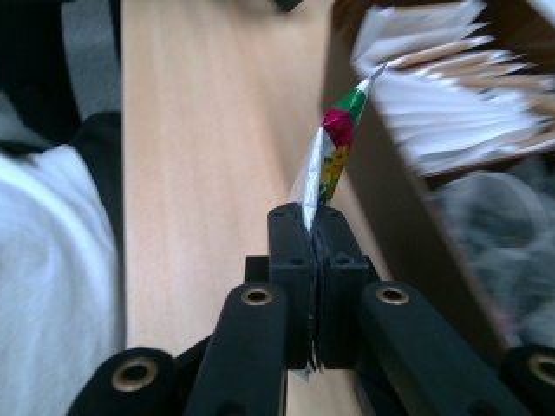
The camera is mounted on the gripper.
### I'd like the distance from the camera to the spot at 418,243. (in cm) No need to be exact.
15 cm

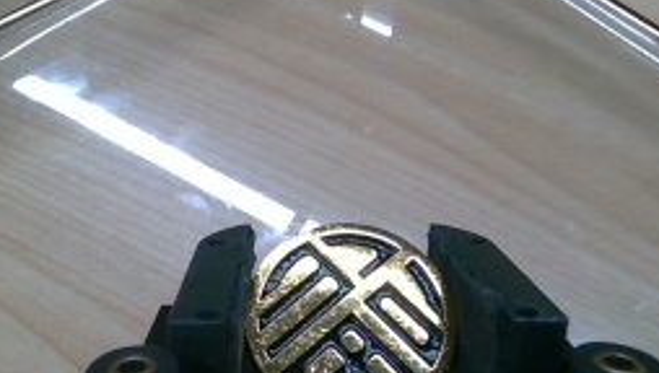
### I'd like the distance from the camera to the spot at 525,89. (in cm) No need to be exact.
17 cm

